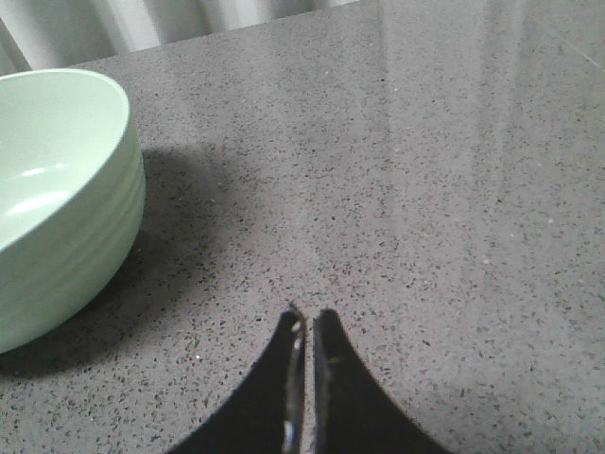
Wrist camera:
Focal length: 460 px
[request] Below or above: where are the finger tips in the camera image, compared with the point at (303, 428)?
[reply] above
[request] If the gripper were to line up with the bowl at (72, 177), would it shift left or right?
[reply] left
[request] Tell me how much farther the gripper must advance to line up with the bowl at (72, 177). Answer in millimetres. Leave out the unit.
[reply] 228
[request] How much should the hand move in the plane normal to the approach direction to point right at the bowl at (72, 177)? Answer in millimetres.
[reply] left: 165, down: 20
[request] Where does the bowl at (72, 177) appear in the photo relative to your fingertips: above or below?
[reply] above
